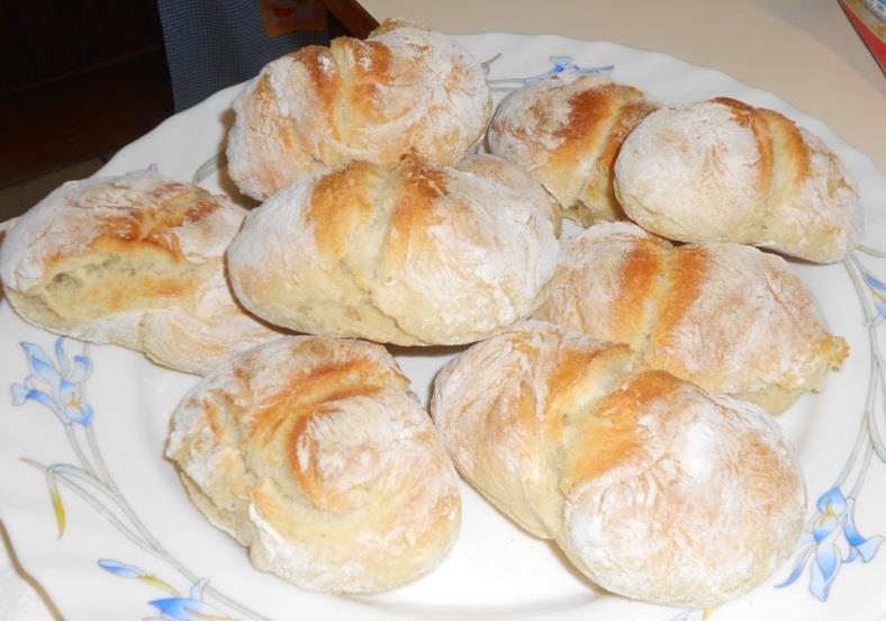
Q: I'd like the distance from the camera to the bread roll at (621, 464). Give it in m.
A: 0.360
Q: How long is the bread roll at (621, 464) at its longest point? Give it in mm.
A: 105
